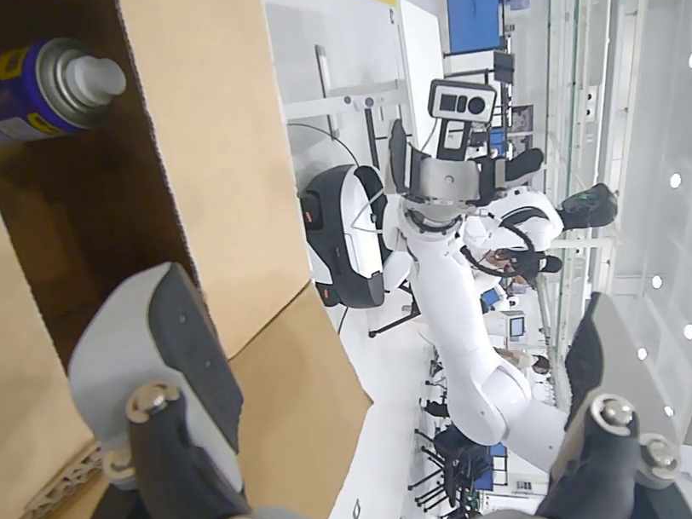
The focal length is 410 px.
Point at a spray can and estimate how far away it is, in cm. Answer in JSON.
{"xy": [35, 91], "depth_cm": 18.4}
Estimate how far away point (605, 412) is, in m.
0.076
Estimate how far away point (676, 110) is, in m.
5.937
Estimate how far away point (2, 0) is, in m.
0.233
